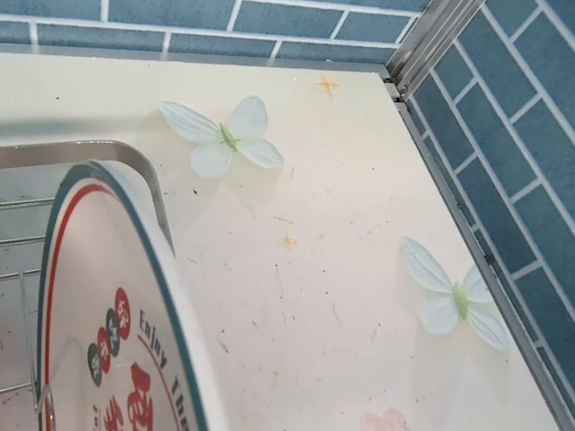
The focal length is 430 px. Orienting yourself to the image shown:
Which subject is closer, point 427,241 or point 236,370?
point 236,370

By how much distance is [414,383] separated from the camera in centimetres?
34.5

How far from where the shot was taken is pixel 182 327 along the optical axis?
0.080 m

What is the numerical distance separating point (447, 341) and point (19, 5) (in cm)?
44.7

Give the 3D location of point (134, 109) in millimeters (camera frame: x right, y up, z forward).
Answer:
(-135, 86, 365)

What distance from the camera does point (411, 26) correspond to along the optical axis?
0.547 meters

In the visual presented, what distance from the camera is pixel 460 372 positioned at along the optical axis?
368mm

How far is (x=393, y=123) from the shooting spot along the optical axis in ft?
1.621

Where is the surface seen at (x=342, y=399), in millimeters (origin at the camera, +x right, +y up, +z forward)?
(36, -122, 314)

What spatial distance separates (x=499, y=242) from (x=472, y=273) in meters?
0.098

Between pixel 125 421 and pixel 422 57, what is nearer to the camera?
pixel 125 421

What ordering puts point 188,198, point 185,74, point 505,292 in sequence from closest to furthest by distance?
point 188,198 < point 185,74 < point 505,292

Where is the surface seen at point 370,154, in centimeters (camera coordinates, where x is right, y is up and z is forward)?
(7.9, 5.6, 45.5)

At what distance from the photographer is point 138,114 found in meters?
0.364

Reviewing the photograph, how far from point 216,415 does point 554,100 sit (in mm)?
470

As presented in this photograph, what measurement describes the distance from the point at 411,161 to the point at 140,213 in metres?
0.413

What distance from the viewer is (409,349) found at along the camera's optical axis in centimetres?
35.9

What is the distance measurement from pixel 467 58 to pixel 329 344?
1.178 feet

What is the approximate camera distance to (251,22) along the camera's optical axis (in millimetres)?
455

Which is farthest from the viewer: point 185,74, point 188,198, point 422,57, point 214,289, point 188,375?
point 422,57

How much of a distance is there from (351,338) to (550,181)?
0.257 metres

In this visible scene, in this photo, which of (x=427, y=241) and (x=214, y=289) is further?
(x=427, y=241)

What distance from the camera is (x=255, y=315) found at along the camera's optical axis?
318mm
